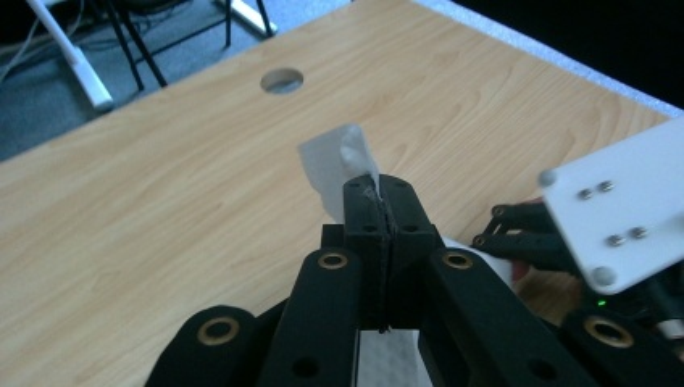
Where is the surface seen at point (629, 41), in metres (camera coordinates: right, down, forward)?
(0.830, -0.441, 1.002)

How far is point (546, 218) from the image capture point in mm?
199

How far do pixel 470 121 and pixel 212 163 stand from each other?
10.08 inches

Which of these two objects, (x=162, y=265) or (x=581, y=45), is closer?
(x=162, y=265)

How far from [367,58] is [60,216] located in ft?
1.147

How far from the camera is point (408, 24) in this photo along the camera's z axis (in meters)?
0.463

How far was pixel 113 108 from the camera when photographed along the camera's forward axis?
4.299 ft

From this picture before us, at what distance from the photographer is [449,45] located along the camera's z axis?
43.2cm

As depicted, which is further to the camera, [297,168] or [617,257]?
[297,168]

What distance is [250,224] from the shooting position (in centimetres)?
28.8

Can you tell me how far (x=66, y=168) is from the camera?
33.2 cm

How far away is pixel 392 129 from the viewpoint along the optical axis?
0.348 meters

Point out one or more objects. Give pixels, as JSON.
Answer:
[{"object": "white tissue", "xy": [339, 165]}]

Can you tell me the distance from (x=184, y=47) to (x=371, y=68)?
4.659 feet

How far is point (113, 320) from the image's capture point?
0.245m

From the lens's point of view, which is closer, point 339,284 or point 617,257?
point 339,284

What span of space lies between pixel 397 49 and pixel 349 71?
0.075 metres

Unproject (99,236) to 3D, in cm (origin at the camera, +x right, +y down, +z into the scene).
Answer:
(-20.0, 3.5, 28.6)
